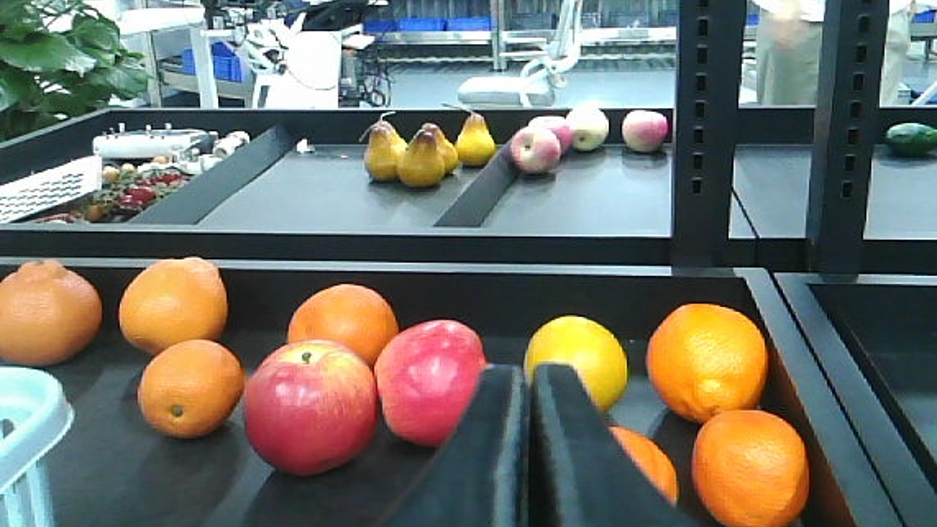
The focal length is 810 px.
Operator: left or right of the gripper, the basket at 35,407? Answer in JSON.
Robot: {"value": "left"}
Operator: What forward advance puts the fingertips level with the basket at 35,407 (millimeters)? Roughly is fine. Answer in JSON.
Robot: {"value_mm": 243}
